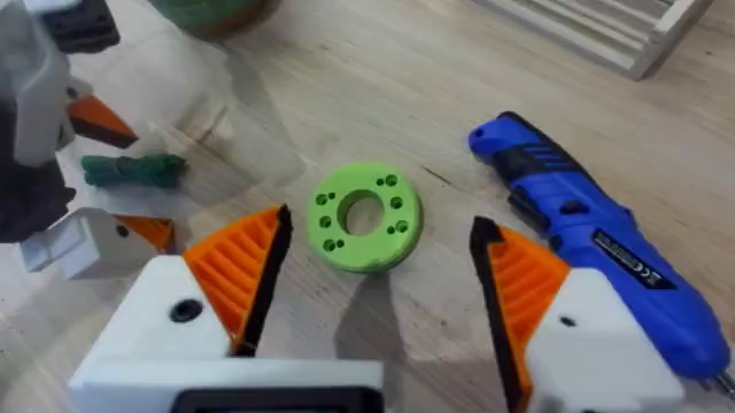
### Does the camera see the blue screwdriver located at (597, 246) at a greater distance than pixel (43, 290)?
no

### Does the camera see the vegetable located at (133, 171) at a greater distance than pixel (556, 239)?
yes

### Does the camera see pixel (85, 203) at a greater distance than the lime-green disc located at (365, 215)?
yes

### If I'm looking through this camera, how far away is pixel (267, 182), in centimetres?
37.1 centimetres

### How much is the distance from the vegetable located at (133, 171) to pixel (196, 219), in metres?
0.073 metres

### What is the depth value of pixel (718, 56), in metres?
0.321 metres

